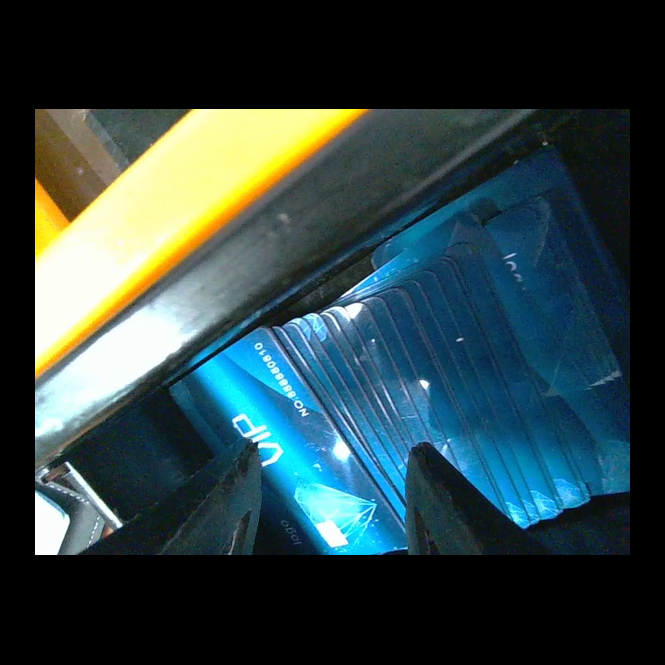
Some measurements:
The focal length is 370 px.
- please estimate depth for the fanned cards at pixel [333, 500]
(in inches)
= 4.9
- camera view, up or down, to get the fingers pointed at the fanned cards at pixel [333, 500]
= down
